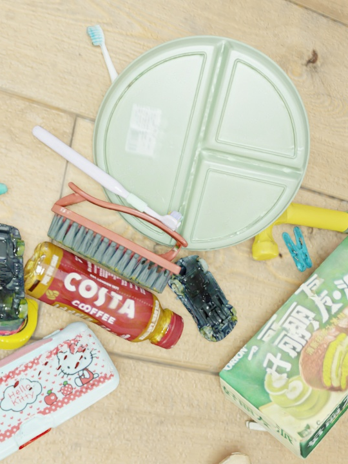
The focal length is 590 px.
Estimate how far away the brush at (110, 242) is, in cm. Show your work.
Opposite edges: (53, 204), (182, 270)
Real size parallel to the image plane ≈ 15.1 cm
Size in pixels = √((182 − 53)² + (270 − 204)²) = 145 px
Distance = focal length × real size / size in pixels = 590 × 15.1 / 145 = 61.4 cm
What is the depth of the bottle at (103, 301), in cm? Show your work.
Opposite edges: (27, 263), (180, 337)
Real size parallel to the image plane ≈ 17.7 cm
Size in pixels = √((180 − 27)² + (337 − 263)²) = 170 px
Distance = focal length × real size / size in pixels = 590 × 17.7 / 170 = 61.4 cm
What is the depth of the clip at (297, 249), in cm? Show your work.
Opposite edges: (285, 231), (303, 271)
Real size parallel to the image plane ≈ 5.4 cm
Size in pixels = √((303 − 285)² + (271 − 231)²) = 44 px
Distance = focal length × real size / size in pixels = 590 × 5.4 / 44 = 72.4 cm
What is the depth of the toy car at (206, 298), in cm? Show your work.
Opposite edges: (178, 259), (228, 334)
Real size parallel to the image plane ≈ 10.2 cm
Size in pixels = √((228 − 178)² + (334 − 259)²) = 90 px
Distance = focal length × real size / size in pixels = 590 × 10.2 / 90 = 66.9 cm
